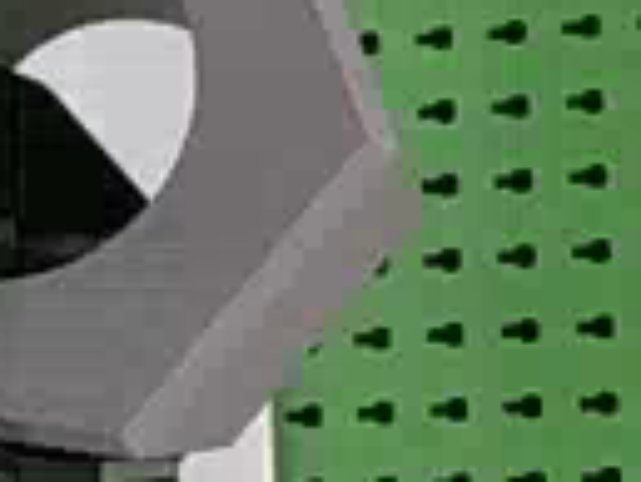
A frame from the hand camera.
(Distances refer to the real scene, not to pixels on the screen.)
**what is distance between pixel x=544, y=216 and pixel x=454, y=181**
From pixel x=544, y=216 to pixel x=454, y=181 it is 6.9 cm.

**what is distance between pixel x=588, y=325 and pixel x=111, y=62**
From pixel x=588, y=325 to pixel x=111, y=62 it is 33.4 cm.

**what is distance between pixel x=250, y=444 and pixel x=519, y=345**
From pixel x=250, y=444 to pixel x=519, y=345 it is 19.2 cm.

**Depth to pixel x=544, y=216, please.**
From where the picture was taken, pixel x=544, y=216 is about 72.3 cm away.

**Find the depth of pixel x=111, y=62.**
Looking through the camera, pixel x=111, y=62 is about 62.9 cm away.

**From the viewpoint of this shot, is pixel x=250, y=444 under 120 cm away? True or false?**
True.

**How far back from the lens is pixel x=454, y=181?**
Measured from the camera, pixel x=454, y=181 is 75.5 cm away.

